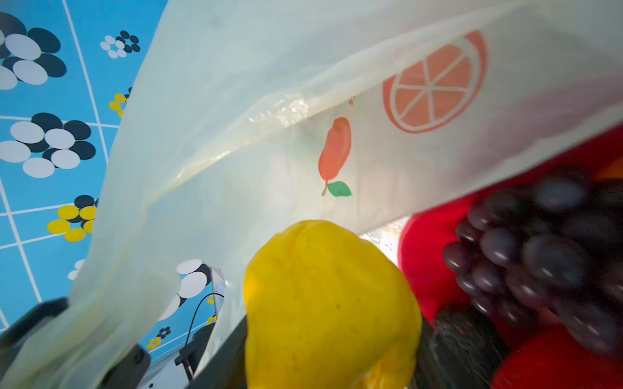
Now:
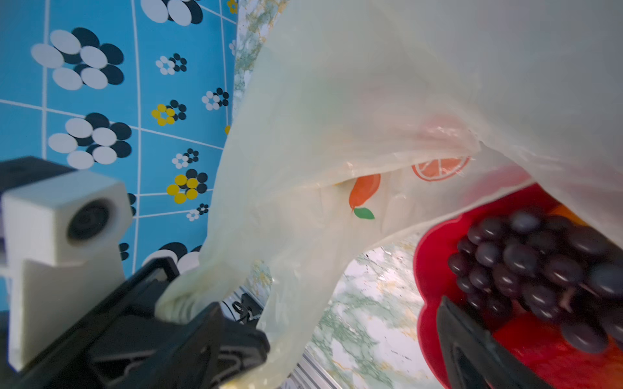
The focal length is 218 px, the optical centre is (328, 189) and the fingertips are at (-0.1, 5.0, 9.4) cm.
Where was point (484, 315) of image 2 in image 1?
[497, 324]
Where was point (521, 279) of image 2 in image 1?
[552, 291]
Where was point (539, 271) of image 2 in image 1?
[590, 282]
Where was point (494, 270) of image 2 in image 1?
[508, 272]
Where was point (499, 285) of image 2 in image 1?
[516, 293]
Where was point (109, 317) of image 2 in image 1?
out of view
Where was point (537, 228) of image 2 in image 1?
[581, 203]
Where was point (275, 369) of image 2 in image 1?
out of view
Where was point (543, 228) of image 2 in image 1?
[592, 202]
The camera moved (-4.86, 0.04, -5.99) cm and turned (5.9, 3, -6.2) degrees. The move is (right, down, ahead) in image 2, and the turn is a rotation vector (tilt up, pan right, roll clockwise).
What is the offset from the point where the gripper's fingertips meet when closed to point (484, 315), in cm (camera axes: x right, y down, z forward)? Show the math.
Same point in image 1: (497, 324)
Lens distortion: small
With the camera's turn undone = (497, 324) rotated by (-5.9, -3, 6.2) degrees = (474, 369)
Parallax in y = 369 - 315 = 54 px
Pixels from centre = 369 - 189 = 180 px
Depth = (focal length × move down - pixels from centre × move ahead) / parallax = (218 × 0.04 - 180 × (-5.99)) / 54 = (8.72 - (-1078.2)) / 54 = 1086.92 / 54 = 20.1 cm
Right of the camera ≈ 14.4 cm
Down from the camera ≈ 11.0 cm
From the fingertips = (right, down, depth) - fingertips = (14.4, 11.0, 20.1) - (-0.1, 5.0, 9.4) = (14.5, 6.0, 10.7) cm
Between the fingers? no
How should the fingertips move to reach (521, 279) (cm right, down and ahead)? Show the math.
Same point in image 1: (552, 291)
Lens distortion: small
With the camera's turn undone = (552, 291) rotated by (-5.9, -3, 6.2) degrees = (529, 338)
Parallax in y = 338 - 279 = 59 px
Pixels from centre = 338 - 189 = 149 px
Depth = (focal length × move down - pixels from centre × move ahead) / parallax = (218 × 0.04 - 149 × (-5.99)) / 59 = (8.72 - (-892.51)) / 59 = 901.23 / 59 = 15.3 cm
Right of the camera ≈ 13.5 cm
Down from the camera ≈ 6.0 cm
From the fingertips = (right, down, depth) - fingertips = (13.5, 6.0, 15.3) - (-0.1, 5.0, 9.4) = (13.6, 1.0, 5.9) cm
Between the fingers? no
